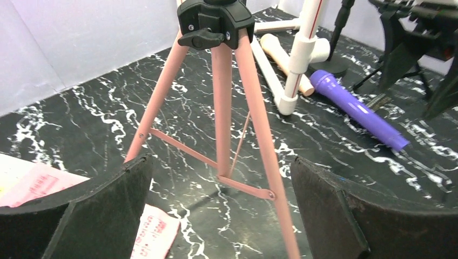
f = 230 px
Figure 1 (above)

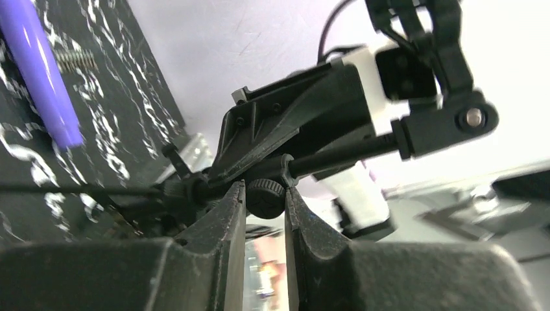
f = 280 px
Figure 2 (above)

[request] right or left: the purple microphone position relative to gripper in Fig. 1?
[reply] Right.
